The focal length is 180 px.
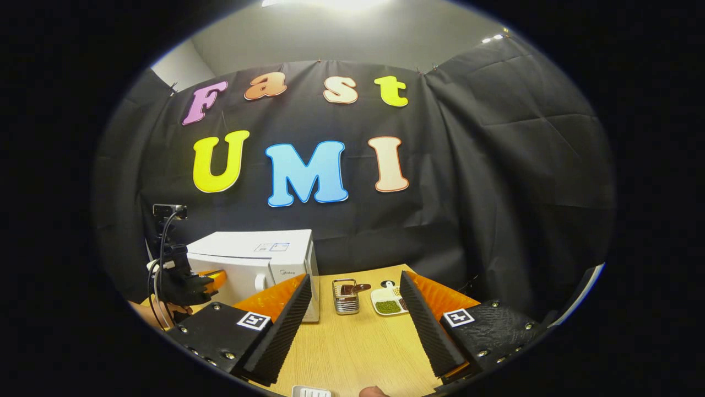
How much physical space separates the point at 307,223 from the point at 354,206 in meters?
0.220

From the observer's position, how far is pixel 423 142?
2.674 ft

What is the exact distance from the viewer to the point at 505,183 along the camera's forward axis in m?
0.546

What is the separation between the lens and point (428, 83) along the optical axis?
80.8 centimetres

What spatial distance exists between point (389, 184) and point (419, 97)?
66.0cm

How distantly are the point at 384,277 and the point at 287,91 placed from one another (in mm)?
1075

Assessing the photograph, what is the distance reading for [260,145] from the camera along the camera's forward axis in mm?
658

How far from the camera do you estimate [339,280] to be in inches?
19.84

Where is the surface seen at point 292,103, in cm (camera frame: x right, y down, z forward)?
(-29.7, -53.7, 68.2)

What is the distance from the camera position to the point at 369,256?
2.484 ft

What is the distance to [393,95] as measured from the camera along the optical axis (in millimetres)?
788

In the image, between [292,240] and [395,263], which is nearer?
[292,240]

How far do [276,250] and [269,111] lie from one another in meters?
0.708

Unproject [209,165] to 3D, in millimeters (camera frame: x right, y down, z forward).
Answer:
(-674, -193, 592)

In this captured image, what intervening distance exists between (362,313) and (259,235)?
44.2 centimetres

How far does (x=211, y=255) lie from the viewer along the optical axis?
1.036 ft

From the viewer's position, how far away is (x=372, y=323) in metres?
0.365

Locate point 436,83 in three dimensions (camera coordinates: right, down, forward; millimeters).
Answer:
(499, -824, 756)

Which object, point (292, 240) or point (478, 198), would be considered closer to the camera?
point (292, 240)

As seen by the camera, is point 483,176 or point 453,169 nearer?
point 483,176

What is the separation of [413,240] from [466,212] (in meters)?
0.308
